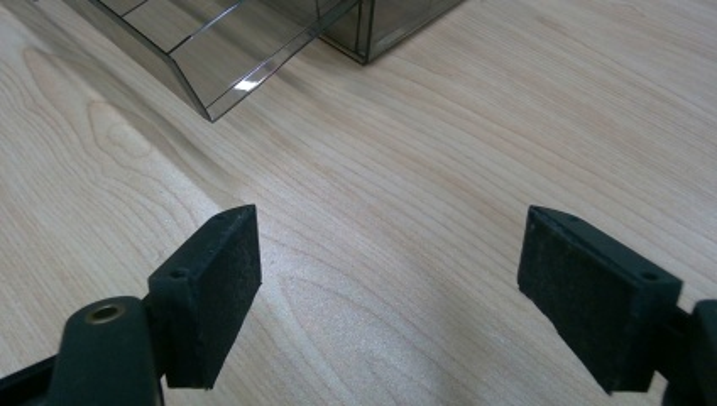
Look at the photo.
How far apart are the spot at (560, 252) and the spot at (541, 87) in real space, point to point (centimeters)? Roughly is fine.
Roughly 14 cm.
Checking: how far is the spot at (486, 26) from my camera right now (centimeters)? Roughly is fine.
Roughly 22 cm.
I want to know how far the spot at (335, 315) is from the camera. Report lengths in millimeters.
Roughly 123 mm.
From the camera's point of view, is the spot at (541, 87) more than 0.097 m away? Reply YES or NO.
YES.
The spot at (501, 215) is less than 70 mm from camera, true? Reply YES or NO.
NO.
